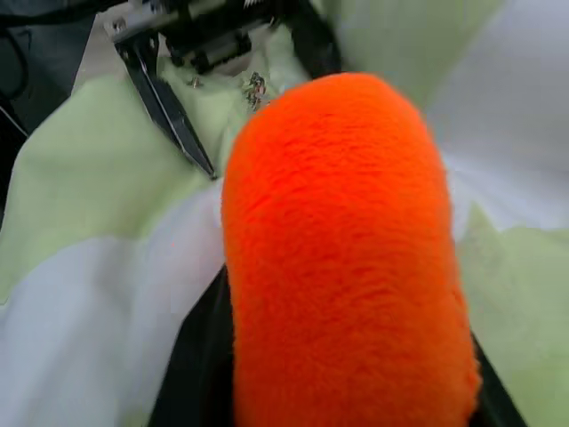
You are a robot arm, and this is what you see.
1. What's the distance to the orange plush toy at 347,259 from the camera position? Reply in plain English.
I'd say 5.4 centimetres.
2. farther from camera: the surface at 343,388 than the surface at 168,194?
no
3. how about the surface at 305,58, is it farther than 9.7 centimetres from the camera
yes
